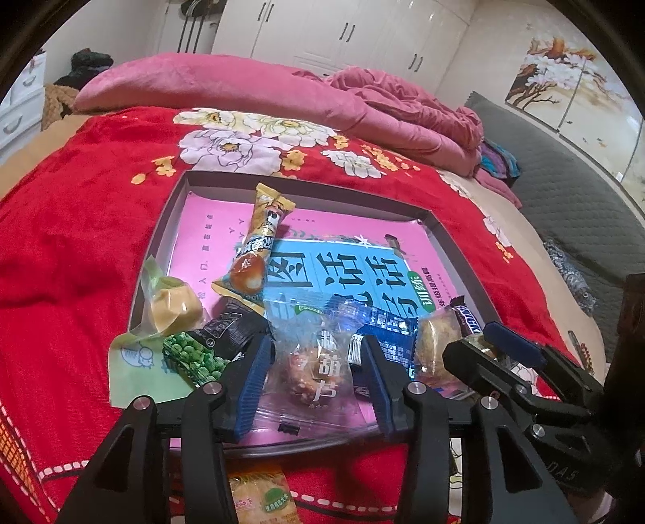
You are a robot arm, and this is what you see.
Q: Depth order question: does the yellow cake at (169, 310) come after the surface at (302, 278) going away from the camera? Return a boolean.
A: False
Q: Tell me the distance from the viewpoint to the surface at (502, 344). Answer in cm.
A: 14.8 centimetres
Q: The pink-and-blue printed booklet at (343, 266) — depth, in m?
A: 0.221 metres
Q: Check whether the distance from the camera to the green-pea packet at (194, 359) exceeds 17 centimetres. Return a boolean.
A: False
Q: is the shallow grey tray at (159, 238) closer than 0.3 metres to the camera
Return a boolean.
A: True
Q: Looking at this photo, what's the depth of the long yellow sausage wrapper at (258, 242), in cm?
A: 16.8 centimetres
